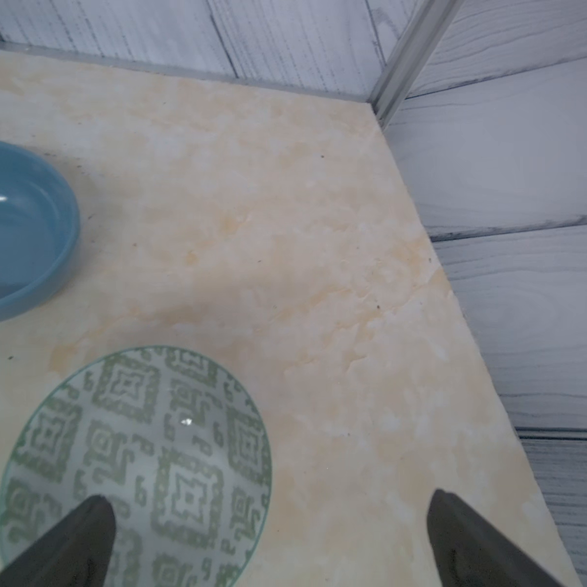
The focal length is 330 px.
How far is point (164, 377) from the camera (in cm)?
18.6
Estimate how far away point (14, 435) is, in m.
0.18
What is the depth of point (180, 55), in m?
0.36
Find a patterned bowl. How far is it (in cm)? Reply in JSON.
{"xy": [146, 433], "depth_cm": 19.5}
